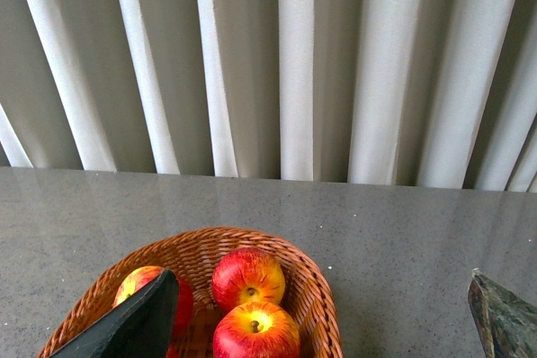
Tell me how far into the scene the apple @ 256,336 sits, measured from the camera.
27.4cm
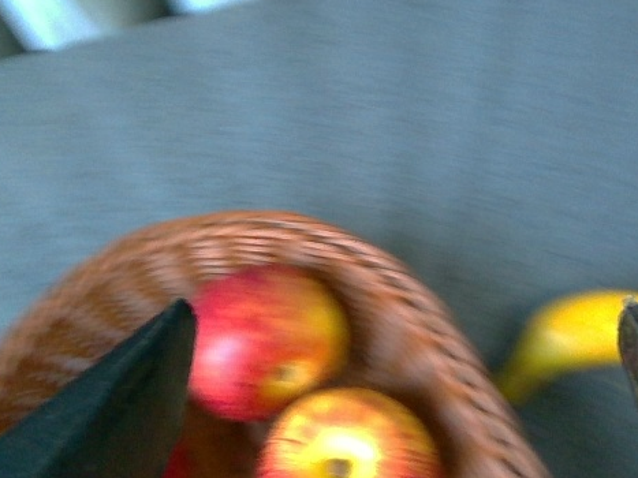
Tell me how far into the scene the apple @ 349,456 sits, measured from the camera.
20.9cm
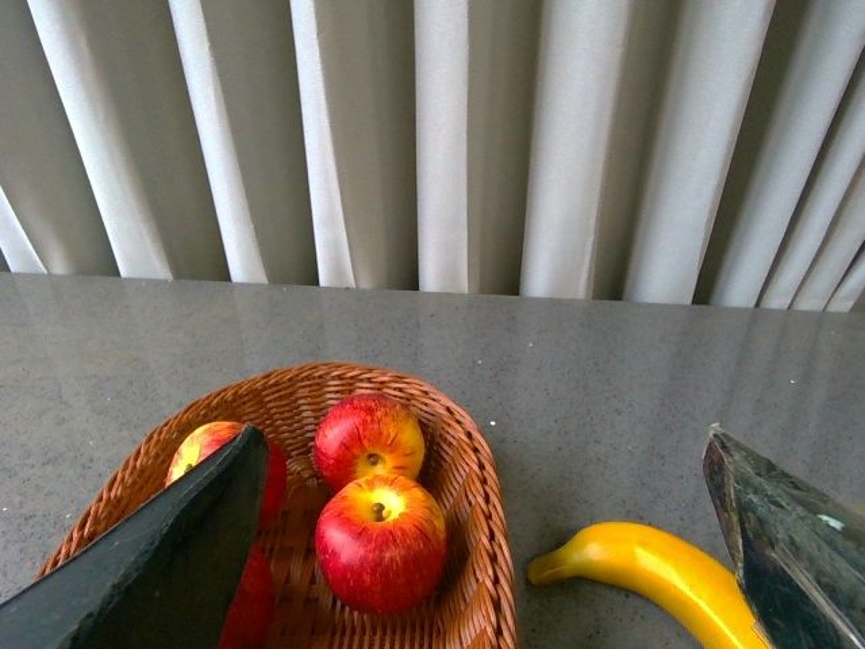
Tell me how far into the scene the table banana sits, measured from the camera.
32.7cm
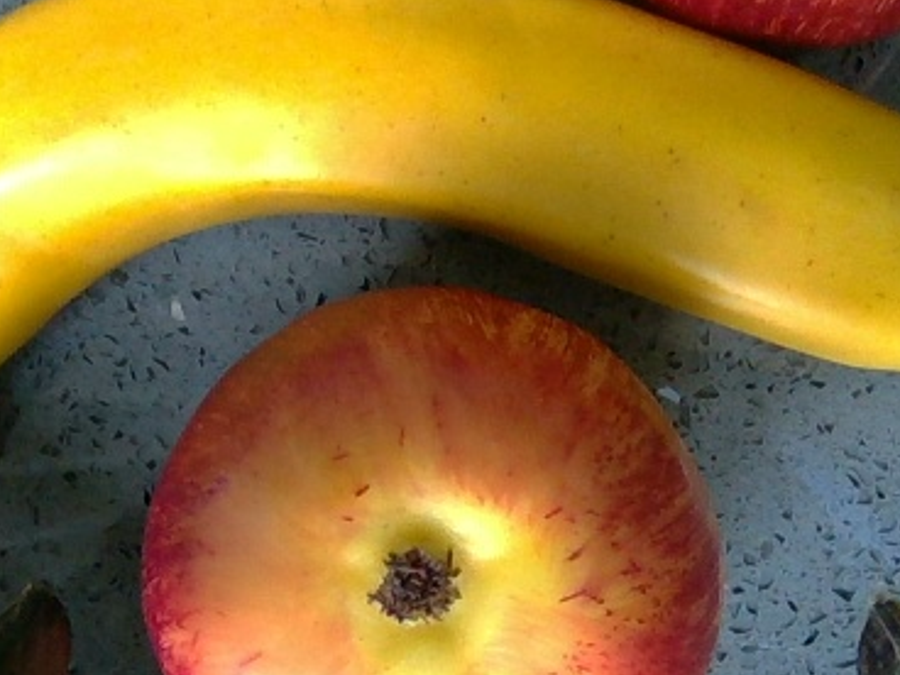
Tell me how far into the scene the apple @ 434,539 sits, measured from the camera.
10.0cm
